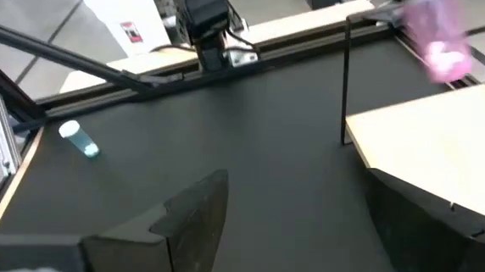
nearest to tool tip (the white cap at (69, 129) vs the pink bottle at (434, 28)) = pink bottle
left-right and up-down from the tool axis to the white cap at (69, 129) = left 31.3 cm / down 8.4 cm
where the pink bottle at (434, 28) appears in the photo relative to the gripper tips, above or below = above
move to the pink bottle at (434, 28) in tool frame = right 8.4 cm / up 5.7 cm / forward 7.1 cm
